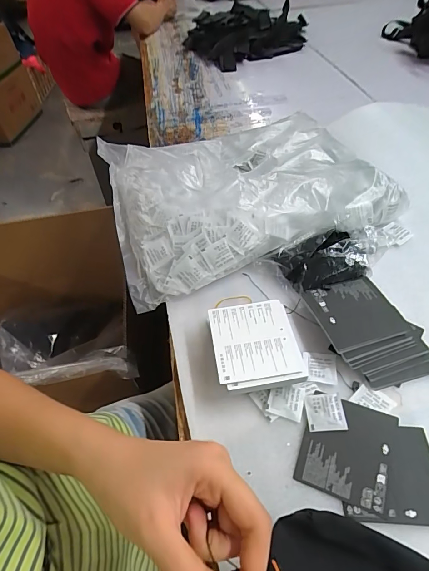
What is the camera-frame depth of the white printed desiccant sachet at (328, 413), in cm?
37.8
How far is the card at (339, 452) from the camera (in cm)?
35.8
